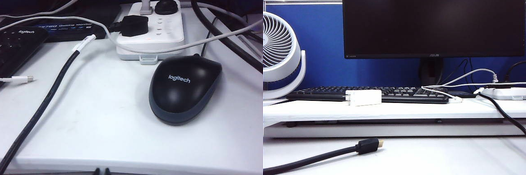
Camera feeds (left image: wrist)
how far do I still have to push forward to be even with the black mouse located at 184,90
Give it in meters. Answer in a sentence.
For the fingertips to be even with the black mouse located at 184,90, the arm must advance 0.099m.

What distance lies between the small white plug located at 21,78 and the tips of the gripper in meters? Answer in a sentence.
The straight-line distance between the gripper tips and the small white plug located at 21,78 is 0.214m.

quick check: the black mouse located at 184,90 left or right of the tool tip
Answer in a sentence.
In the photo, the black mouse located at 184,90 is found to the right of the gripper.

